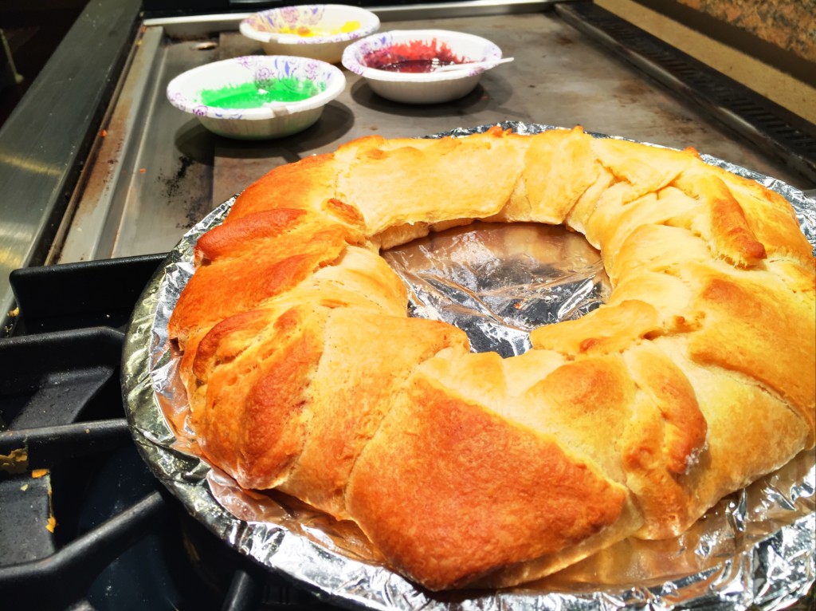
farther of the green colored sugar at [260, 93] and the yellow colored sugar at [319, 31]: The yellow colored sugar.
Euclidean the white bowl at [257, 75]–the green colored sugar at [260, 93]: 17 mm.
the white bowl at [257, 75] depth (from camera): 762 mm.
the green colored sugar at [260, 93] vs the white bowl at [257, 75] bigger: The white bowl.
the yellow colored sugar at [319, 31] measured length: 80 mm.
